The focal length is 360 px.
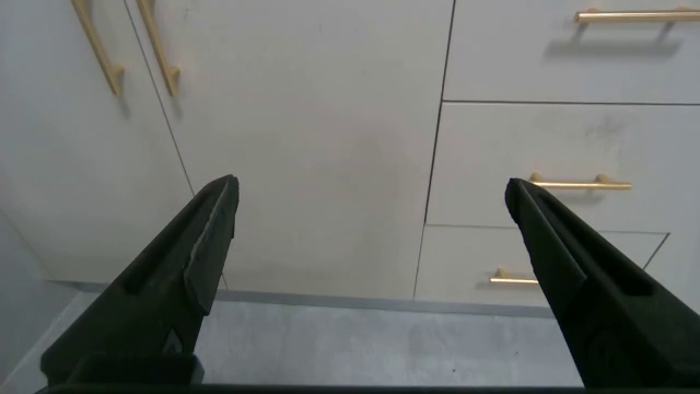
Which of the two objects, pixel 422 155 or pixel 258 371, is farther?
pixel 258 371

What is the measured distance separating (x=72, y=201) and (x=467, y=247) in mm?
752

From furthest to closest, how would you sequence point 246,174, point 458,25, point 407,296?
point 407,296
point 246,174
point 458,25

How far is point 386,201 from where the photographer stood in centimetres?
60.2

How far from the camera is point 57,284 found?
846 mm

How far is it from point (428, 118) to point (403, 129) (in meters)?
0.04

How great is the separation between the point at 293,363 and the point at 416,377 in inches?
9.78

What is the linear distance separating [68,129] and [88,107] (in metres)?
0.07

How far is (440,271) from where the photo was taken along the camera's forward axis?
2.352 ft

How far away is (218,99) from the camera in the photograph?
1.642 feet

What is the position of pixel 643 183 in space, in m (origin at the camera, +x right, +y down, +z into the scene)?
(0.447, -0.018, 0.547)

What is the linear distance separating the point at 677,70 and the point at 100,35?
716mm

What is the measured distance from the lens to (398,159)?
1.784 feet

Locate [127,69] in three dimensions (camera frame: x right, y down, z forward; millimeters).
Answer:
(-299, -169, 481)

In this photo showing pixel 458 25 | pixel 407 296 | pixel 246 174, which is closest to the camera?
pixel 458 25

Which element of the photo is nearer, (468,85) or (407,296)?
(468,85)

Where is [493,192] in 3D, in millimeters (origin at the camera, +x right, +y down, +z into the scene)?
(228, -5, 572)

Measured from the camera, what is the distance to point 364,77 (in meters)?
0.47

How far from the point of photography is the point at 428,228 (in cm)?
63.8

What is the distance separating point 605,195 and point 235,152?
1.915ft

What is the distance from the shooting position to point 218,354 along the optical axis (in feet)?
2.49

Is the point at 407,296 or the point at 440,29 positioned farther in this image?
the point at 407,296

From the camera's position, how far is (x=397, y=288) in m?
0.77
